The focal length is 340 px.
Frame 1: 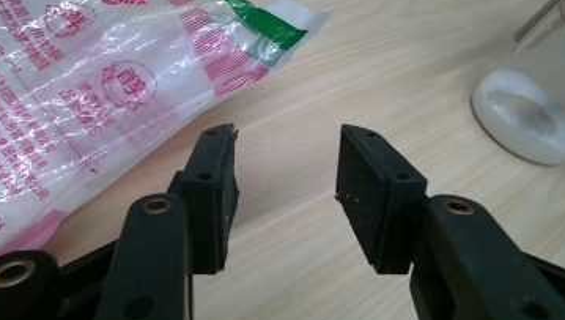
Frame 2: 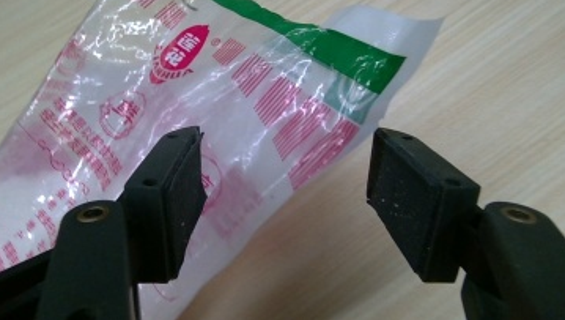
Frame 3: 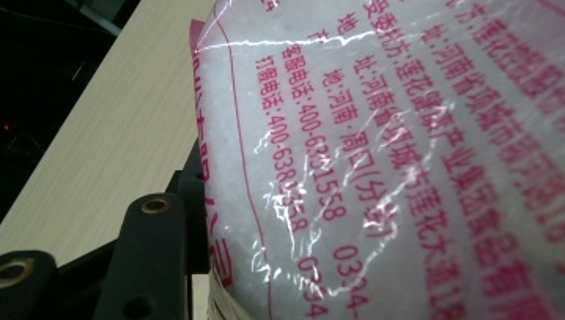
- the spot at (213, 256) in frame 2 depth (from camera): 0.108 metres
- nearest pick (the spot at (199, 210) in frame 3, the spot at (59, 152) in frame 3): the spot at (199, 210) in frame 3
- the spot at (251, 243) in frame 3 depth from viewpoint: 0.069 metres
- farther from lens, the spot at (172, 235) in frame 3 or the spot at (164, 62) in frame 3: the spot at (164, 62) in frame 3
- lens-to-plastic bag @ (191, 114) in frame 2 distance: 0.115 metres
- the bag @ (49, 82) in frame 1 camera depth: 0.117 metres
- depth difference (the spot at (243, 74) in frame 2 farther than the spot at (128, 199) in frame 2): 0.045 metres
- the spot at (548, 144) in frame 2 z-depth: 0.151 metres
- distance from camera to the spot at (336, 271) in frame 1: 0.167 metres
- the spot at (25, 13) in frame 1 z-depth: 0.127 metres
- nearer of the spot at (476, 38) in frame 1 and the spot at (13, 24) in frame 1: the spot at (13, 24) in frame 1
